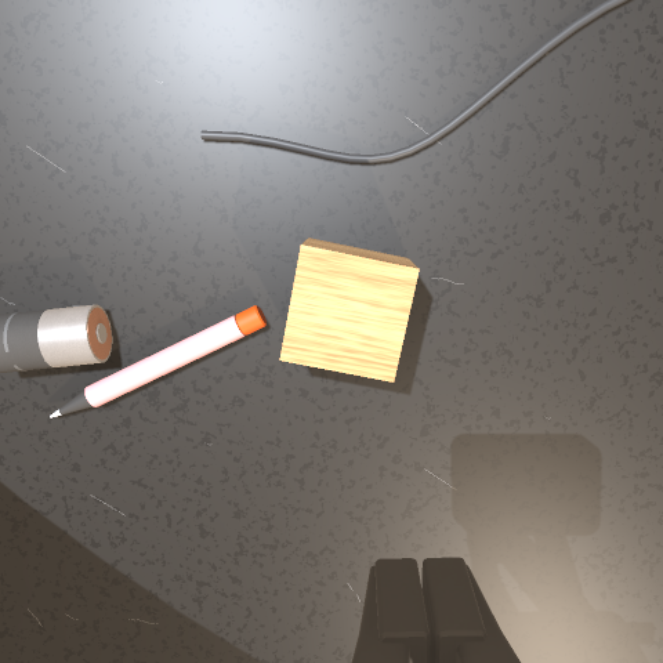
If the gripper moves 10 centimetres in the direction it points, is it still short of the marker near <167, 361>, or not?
yes
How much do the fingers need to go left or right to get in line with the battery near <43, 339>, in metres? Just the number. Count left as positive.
0.179
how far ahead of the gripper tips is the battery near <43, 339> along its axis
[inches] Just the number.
8.8
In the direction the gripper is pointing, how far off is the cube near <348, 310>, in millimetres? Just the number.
199
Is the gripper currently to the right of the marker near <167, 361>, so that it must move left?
yes
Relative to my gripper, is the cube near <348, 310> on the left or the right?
left
